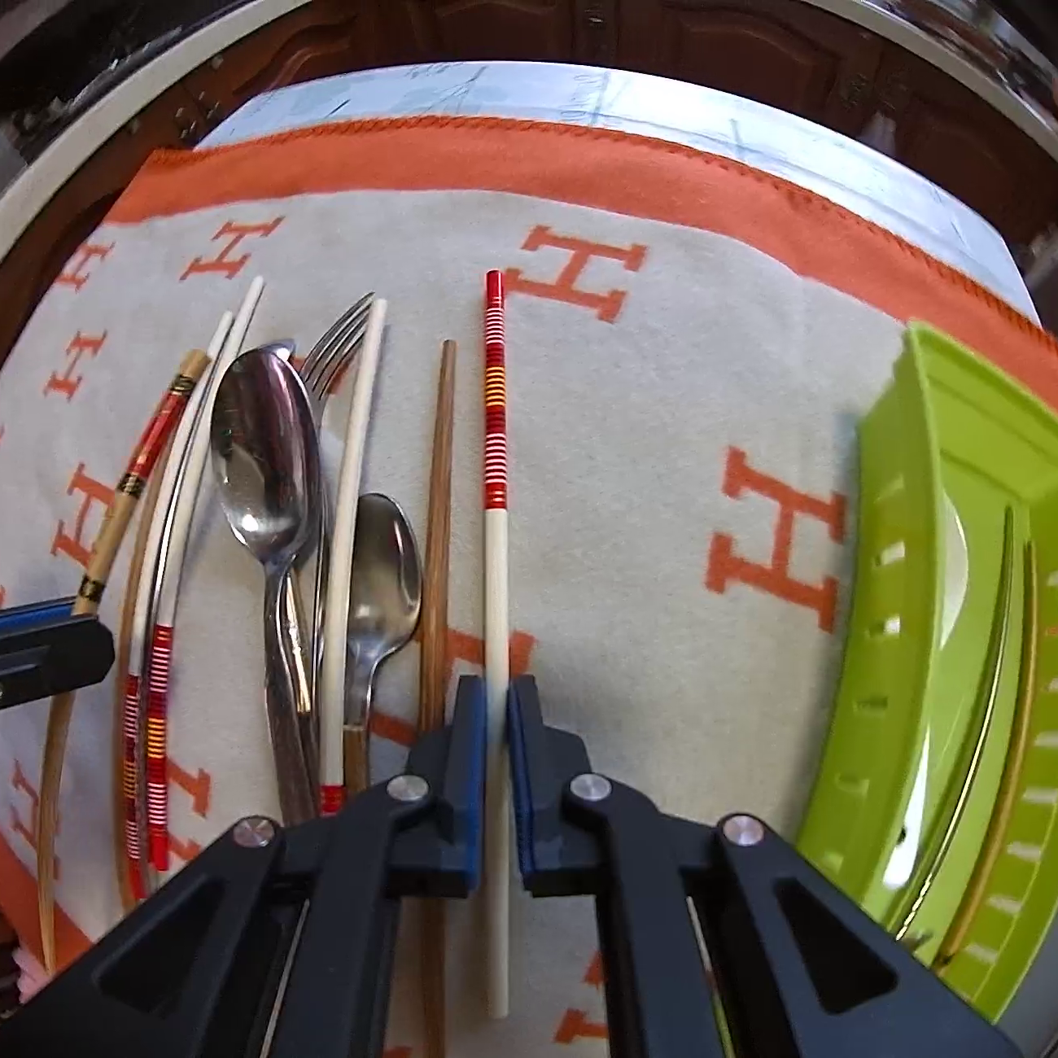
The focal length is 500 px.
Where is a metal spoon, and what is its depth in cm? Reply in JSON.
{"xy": [386, 556], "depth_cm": 12.8}
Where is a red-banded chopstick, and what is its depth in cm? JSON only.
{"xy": [494, 295], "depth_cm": 15.0}
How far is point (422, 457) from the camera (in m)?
0.141
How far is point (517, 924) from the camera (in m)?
0.108
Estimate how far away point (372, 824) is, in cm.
6.8
